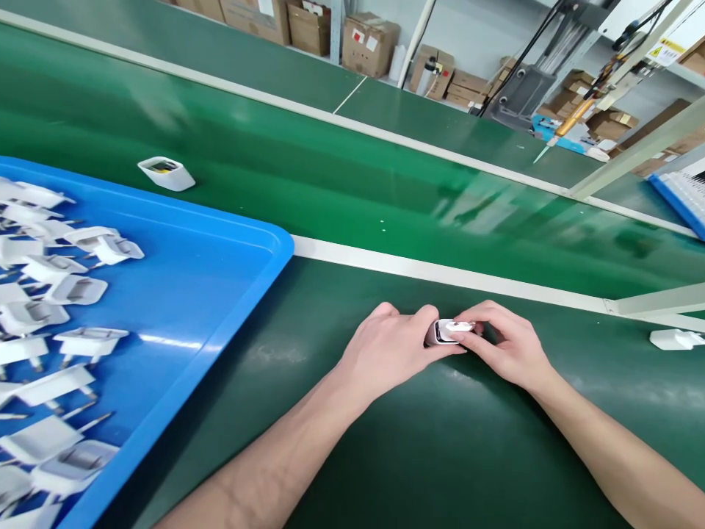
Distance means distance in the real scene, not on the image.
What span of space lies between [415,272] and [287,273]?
0.172 m

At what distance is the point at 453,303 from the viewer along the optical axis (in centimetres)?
33.6

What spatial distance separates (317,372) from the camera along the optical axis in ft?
0.886

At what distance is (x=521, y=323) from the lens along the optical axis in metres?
0.221

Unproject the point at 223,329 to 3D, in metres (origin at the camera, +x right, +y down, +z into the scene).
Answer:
(-0.113, 0.080, 0.261)

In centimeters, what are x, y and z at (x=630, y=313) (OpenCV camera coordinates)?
(52.7, 12.7, 33.9)

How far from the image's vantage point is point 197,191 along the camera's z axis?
18.68 inches

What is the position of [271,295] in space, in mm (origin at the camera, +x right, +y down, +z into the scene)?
(-92, 50, 324)

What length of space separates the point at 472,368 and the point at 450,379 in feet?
0.112

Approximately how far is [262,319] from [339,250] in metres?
0.146

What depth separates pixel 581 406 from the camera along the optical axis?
197 millimetres

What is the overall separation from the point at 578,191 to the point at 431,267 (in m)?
0.590

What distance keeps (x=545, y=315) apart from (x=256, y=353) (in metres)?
0.414

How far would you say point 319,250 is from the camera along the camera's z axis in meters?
0.355

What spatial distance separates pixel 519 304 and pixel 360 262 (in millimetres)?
272

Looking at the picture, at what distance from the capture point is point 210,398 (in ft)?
0.873

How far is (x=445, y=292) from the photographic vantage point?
33.7 cm

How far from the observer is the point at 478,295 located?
34.2 cm
